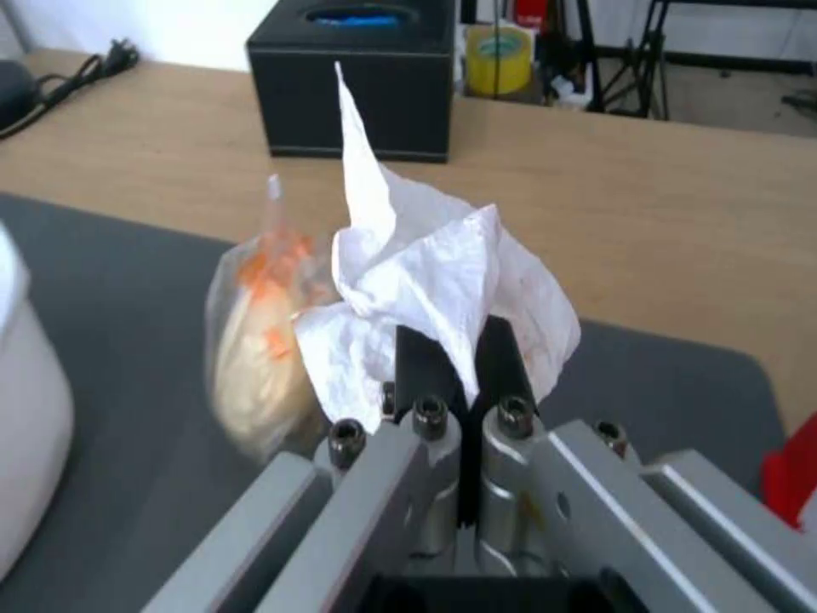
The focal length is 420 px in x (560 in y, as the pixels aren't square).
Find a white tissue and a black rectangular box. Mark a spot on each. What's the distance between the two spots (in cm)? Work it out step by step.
White tissue: at (426, 262), depth ≈ 12.6 cm
Black rectangular box: at (392, 48), depth ≈ 39.8 cm
Difference in the image plane ≈ 17.9 cm
Depth difference = 39.8 - 12.6 = 27.2 cm
Total distance = sqrt(difference in the image plane^2 + depth difference^2) = sqrt(17.9^2 + 27.2^2) = 32.6 cm
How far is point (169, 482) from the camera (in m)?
0.268
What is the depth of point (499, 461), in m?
0.091
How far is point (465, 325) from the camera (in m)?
0.113
